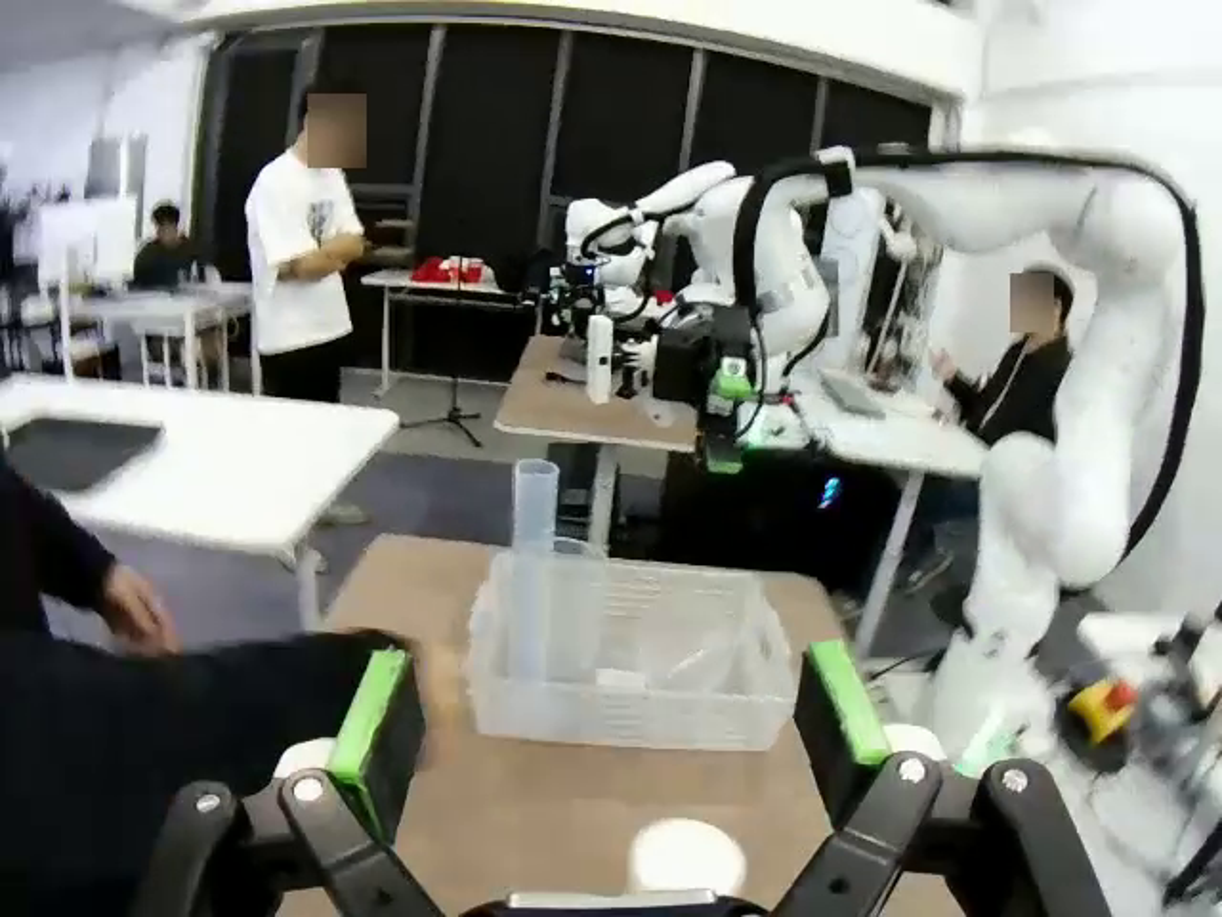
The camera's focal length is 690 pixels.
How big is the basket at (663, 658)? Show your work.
Actual size ≈ 28.7 cm
Edge pixels: (469, 642), (789, 664)
Size in pixels = √((789 − 469)² + (664 − 642)²) = 321 px
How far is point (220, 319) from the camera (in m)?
3.33
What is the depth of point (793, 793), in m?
0.54
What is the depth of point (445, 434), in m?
4.04
